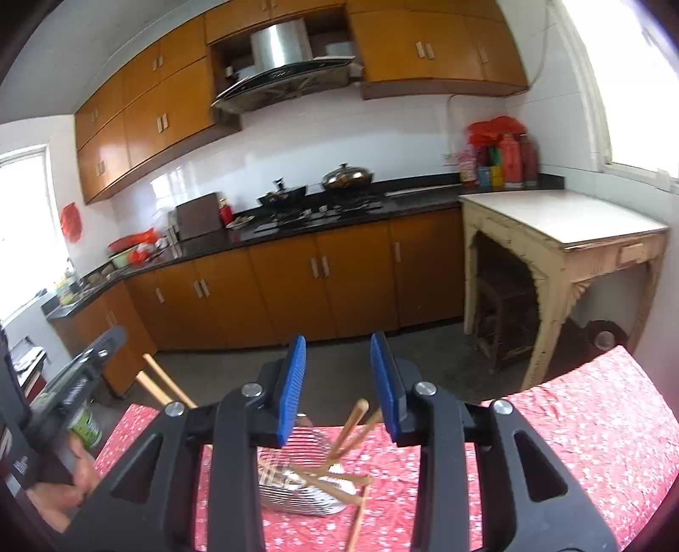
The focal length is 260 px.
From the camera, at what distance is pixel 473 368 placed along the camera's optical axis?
1119 millimetres

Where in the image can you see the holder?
[297,480]

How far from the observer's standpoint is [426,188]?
5.369 feet

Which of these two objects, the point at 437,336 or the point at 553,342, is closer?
the point at 553,342

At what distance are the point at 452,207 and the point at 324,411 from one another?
116.4 cm

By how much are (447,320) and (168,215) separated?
7.308 feet

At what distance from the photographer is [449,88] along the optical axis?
1.25 metres

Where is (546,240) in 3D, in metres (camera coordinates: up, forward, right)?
(0.093, 0.512, 0.537)

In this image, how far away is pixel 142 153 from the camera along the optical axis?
4.163 feet

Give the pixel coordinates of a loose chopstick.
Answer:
[359, 516]

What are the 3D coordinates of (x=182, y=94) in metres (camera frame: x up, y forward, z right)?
(1.148, 1.120, -0.983)

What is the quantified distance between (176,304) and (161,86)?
1515 millimetres

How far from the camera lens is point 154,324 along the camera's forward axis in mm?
1593

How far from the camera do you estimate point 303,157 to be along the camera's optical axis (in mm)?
1633

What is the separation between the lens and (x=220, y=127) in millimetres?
1307

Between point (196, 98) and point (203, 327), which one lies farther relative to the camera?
point (203, 327)

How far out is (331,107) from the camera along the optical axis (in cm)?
148.5

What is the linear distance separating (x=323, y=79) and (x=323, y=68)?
0.620ft

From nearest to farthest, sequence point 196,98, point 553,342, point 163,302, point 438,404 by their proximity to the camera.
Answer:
point 438,404 → point 553,342 → point 196,98 → point 163,302
